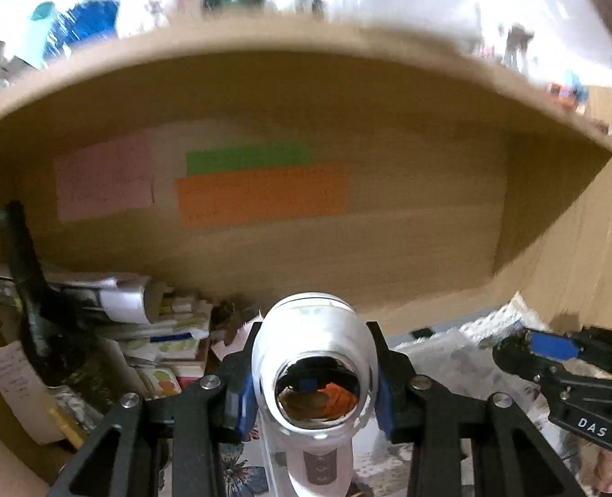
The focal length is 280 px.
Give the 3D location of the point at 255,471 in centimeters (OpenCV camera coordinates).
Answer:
(-5.3, 22.1, 20.8)

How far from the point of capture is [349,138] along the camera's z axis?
1.034 ft

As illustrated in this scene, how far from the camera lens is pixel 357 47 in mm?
91

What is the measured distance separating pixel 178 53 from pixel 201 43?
11 millimetres

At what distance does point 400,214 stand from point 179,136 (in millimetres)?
300

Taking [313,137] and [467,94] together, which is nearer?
[467,94]

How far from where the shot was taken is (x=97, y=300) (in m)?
0.185

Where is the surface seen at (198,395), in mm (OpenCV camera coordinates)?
(-32, 43, 69)

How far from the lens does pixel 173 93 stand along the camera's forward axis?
0.142 meters

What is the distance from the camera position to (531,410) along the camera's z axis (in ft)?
0.731

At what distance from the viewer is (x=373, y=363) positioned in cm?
8.7

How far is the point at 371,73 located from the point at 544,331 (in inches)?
8.62

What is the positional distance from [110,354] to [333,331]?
8.69 inches

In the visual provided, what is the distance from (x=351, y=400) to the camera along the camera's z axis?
7.8 centimetres

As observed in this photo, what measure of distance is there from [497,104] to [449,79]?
0.078 m

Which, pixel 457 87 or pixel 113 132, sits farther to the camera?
pixel 113 132

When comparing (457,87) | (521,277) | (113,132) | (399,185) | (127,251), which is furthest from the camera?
(521,277)

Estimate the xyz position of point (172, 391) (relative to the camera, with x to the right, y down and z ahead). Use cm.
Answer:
(-14.5, 15.1, 24.4)

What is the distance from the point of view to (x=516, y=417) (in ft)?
0.164

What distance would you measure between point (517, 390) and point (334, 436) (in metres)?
0.359

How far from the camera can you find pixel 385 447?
230 millimetres

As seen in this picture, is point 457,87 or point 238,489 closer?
point 457,87

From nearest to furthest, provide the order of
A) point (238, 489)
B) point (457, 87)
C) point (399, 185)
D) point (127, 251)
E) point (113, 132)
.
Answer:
point (457, 87), point (238, 489), point (113, 132), point (127, 251), point (399, 185)
